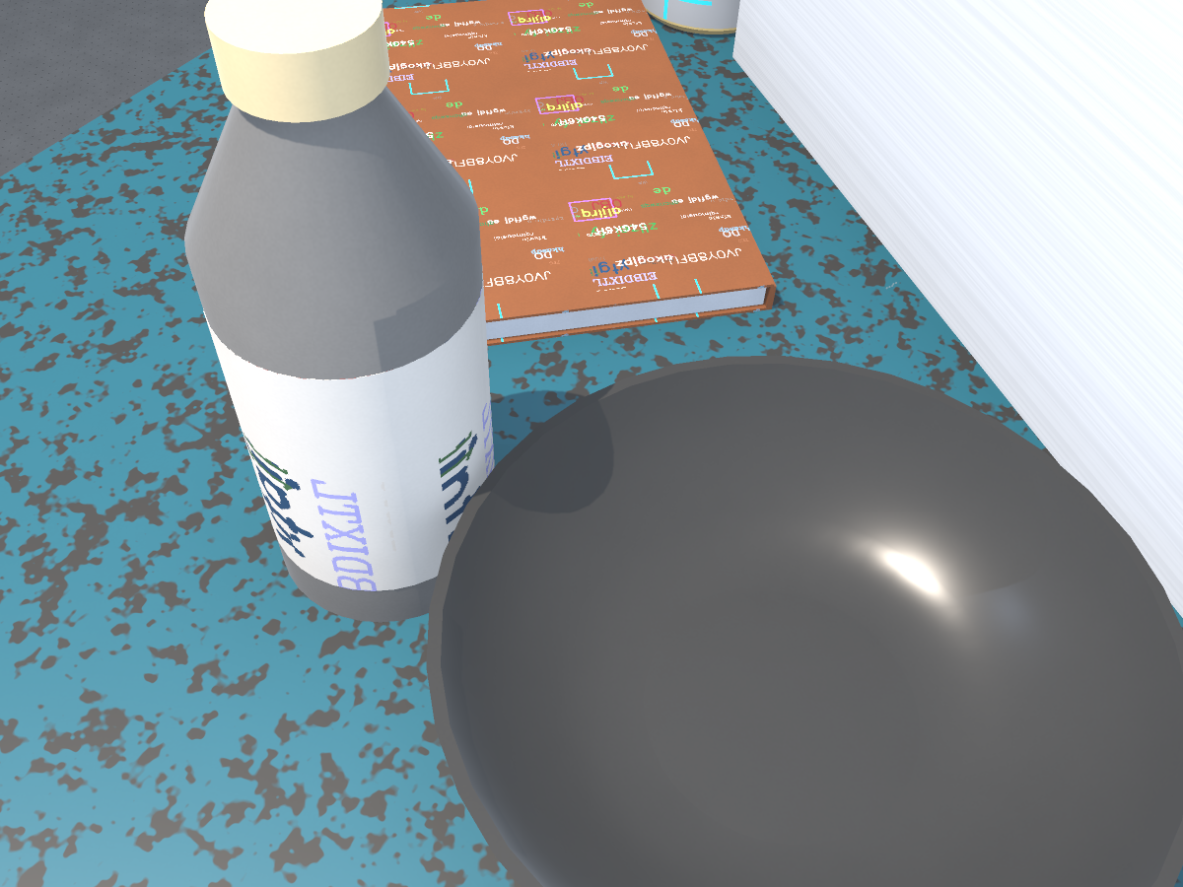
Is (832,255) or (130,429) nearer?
(130,429)

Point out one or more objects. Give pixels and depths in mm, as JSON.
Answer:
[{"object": "book", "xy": [576, 166], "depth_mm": 402}, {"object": "bowl", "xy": [803, 647], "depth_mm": 285}]

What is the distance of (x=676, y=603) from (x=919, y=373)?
12.2cm

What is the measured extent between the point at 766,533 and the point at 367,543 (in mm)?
108

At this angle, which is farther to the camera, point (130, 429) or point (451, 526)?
point (130, 429)

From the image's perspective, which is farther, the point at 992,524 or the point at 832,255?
the point at 832,255

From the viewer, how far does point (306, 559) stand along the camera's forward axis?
10.89 inches

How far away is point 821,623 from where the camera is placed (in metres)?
0.29

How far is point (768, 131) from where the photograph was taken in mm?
438

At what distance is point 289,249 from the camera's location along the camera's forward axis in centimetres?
20.4

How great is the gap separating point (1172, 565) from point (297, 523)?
22.7cm

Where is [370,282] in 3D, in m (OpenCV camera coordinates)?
(-0.041, -0.030, 0.209)

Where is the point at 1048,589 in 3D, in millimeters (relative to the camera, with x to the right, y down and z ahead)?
(113, 36, 275)

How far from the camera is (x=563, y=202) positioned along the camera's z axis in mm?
388

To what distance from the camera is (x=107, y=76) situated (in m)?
1.98

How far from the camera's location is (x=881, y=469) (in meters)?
0.30

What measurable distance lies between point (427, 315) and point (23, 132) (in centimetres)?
194.6

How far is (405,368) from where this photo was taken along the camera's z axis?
8.85 inches
